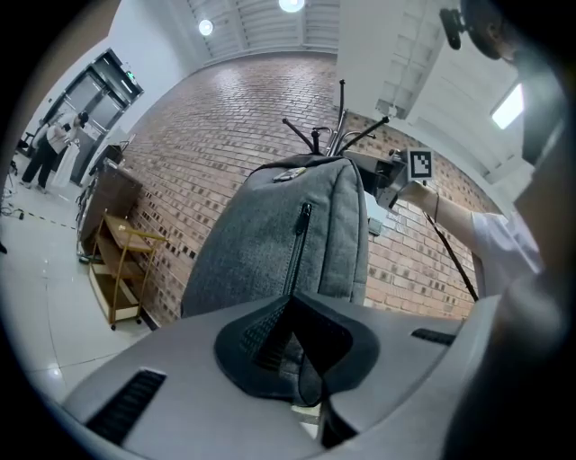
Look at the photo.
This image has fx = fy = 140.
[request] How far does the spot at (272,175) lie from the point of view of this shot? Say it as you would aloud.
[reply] Two hundred sixty millimetres
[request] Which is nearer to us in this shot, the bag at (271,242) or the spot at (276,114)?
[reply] The bag at (271,242)
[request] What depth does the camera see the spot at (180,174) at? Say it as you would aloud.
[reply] Nine hundred sixty-two millimetres
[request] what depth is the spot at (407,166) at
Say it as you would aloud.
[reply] One hundred eighty-nine millimetres
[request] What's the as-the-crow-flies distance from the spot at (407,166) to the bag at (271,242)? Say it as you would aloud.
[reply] Two hundred seventy-two millimetres
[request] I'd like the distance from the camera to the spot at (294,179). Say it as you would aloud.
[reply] Two hundred ten millimetres
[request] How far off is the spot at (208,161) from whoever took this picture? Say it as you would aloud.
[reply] Nine hundred fifty-five millimetres
